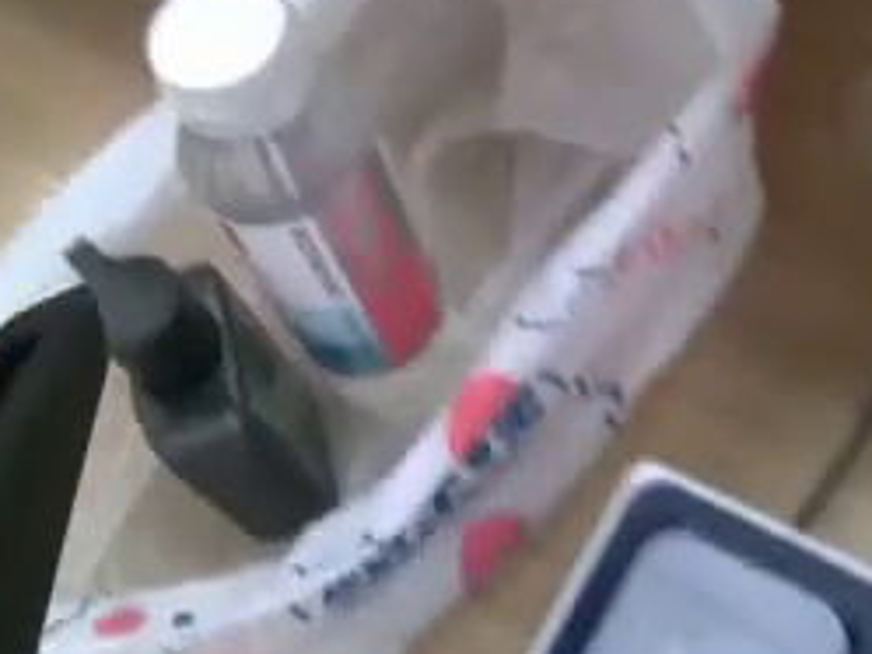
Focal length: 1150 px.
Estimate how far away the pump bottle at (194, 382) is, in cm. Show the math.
Real size ≈ 4.8 cm
Opposite edges: (141, 425), (256, 333)
Size in the image = √((256 - 141)² + (425 - 333)²) = 147 px
Distance from the camera = focal length · real size / size in the image = 1150 · 4.8 / 147 = 37.6 cm
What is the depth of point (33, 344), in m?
0.11
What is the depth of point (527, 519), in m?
0.40
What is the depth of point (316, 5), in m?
0.36
